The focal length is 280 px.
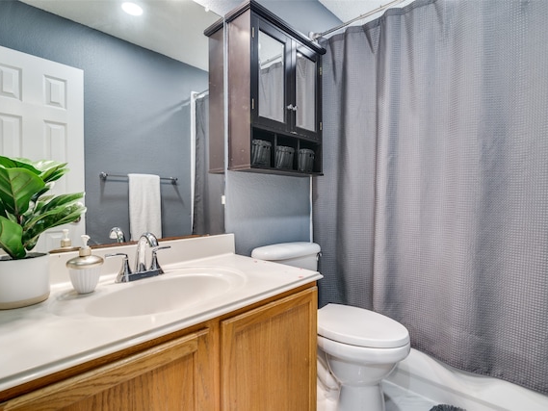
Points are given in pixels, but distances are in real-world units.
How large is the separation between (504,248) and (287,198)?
1.07 metres

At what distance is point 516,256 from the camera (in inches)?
44.3

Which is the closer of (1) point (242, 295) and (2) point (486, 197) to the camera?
(1) point (242, 295)

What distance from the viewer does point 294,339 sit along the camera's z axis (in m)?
0.93

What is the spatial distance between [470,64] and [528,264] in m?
0.89

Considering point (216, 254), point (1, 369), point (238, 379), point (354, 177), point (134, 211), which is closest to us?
point (1, 369)

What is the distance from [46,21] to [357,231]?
1577mm

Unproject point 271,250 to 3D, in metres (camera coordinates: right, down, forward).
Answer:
(-0.01, 0.23, 1.39)

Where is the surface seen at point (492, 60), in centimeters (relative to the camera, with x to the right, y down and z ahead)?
(95, -63, 118)

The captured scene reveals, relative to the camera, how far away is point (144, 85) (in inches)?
43.2

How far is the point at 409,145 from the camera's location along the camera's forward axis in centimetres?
141

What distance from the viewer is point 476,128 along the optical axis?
3.97ft

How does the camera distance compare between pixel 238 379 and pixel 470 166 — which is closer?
pixel 238 379

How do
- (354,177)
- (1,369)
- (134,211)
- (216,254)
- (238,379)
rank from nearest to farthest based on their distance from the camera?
(1,369) → (238,379) → (134,211) → (216,254) → (354,177)

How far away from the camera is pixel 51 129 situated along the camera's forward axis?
905 mm

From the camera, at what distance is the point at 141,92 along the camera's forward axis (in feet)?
3.57

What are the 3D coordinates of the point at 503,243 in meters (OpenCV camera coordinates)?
(0.98, 0.16, 1.16)

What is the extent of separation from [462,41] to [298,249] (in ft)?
4.10

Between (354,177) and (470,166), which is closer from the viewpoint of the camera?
(470,166)

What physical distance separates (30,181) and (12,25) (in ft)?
1.75

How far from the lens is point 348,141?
1626mm

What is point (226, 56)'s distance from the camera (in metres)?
1.33

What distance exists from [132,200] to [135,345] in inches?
25.0
